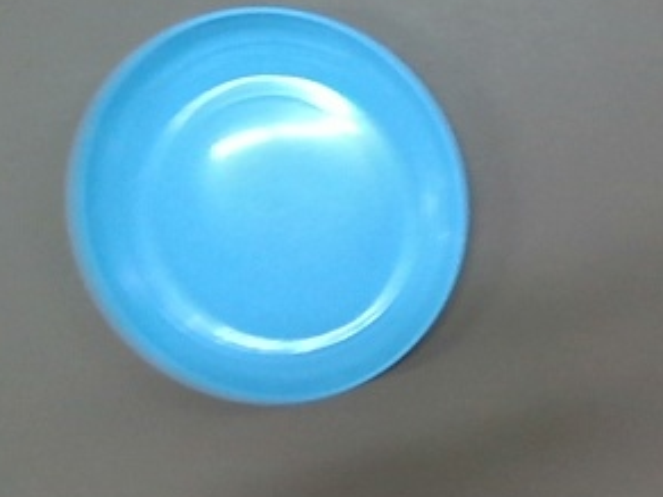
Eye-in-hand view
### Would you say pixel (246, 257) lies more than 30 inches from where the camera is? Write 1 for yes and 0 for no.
0

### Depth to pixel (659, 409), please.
18.6 inches.

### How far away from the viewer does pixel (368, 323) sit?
18.7 inches.

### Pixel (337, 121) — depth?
18.5 inches.

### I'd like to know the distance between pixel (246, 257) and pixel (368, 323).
2.9 inches.

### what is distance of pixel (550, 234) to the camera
18.5 inches.

